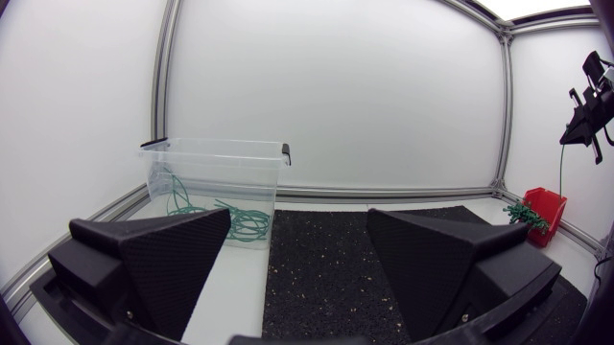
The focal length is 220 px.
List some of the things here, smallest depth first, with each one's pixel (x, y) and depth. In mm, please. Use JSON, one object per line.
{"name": "black speckled mat", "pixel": [326, 278], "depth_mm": 287}
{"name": "clear plastic bin", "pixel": [184, 175], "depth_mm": 323}
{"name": "green cable", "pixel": [247, 225], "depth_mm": 354}

